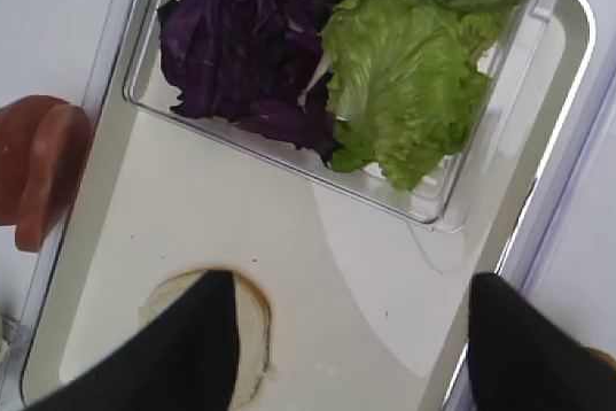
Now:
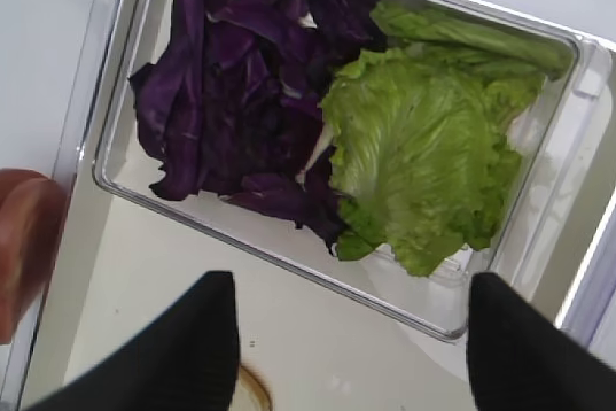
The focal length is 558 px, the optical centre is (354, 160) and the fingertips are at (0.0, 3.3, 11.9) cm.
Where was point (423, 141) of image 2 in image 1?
[407, 62]
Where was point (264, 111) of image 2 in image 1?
[271, 43]
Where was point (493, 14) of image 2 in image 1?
out of view
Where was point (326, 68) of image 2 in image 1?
[325, 5]
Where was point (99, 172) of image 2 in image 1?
[128, 90]
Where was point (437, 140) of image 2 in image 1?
[418, 61]
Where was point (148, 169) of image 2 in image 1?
[168, 96]
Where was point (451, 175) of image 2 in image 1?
[430, 93]
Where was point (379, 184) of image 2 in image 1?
[368, 104]
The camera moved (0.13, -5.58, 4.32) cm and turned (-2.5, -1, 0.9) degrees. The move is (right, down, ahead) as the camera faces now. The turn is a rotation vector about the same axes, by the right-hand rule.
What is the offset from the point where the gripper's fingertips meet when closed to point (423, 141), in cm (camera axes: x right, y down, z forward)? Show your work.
In image 1: (407, 62)
Lens distortion: small
Corrected for the turn = (407, 62) rotated by (2.5, 1, -0.9) degrees = (416, 36)
Parallax in y = 36 - 141 = -105 px
Pixels from centre = 36 - 160 = -124 px
Depth = (focal length × move down - pixels from centre × move ahead) / parallax = (558 × (-5.58) - (-124) × 4.32) / (-105) = (-3113.64 - (-535.68)) / (-105) = -2577.96 / (-105) = 24.6 cm
Right of the camera = (x - centre x) × depth / focal length = (423 - 354) × 24.6 / 558 = 3.0 cm
Down from the camera = (y - centre y) × depth / focal length = (141 - 160) × 24.6 / 558 = -0.8 cm
Offset = (right, down, depth) - fingertips = (3.0, -0.8, 24.6) - (0.0, 3.3, 11.9) = (3.0, -4.1, 12.7) cm
Between the fingers? no
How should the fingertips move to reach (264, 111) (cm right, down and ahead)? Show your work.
In image 1: (271, 43)
Lens distortion: small
Corrected for the turn = (271, 43) rotated by (2.5, 1, -0.9) degrees = (278, 19)
Parallax in y = 19 - 111 = -92 px
Pixels from centre = 19 - 160 = -141 px
Depth = (focal length × move down - pixels from centre × move ahead) / parallax = (558 × (-5.58) - (-141) × 4.32) / (-92) = (-3113.64 - (-609.12)) / (-92) = -2504.52 / (-92) = 27.2 cm
Right of the camera = (x - centre x) × depth / focal length = (264 - 354) × 27.2 / 558 = -4.4 cm
Down from the camera = (y - centre y) × depth / focal length = (111 - 160) × 27.2 / 558 = -2.4 cm
Offset = (right, down, depth) - fingertips = (-4.4, -2.4, 27.2) - (0.0, 3.3, 11.9) = (-4.4, -5.7, 15.3) cm
Between the fingers? no
